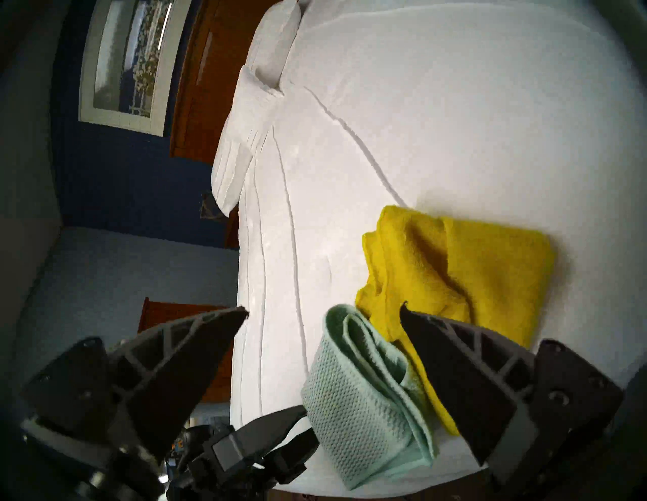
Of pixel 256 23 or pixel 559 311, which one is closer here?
pixel 559 311

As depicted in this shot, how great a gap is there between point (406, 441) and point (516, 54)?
1.044 feet

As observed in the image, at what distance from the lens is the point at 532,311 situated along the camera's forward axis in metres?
0.115

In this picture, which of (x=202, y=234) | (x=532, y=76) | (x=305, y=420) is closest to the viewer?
(x=532, y=76)

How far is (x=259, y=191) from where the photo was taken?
1.035 metres

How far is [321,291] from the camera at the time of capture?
362 millimetres

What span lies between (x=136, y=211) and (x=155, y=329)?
113.59 inches

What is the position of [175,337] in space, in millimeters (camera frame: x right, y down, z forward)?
(-48, 31, 77)

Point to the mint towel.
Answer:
[357,395]

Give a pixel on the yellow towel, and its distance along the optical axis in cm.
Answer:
[472,266], 13.7 cm

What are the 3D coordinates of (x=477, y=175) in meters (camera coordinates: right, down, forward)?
(0.118, -0.052, 0.172)

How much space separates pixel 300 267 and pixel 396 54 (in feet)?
1.214

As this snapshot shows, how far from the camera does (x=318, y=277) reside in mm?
382

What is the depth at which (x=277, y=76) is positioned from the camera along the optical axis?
3.611 ft

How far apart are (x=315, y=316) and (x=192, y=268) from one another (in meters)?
2.562

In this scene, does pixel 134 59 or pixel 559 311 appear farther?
pixel 134 59

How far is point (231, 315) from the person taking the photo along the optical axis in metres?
0.100

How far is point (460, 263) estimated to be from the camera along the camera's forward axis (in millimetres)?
142

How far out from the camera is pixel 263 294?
0.661 meters
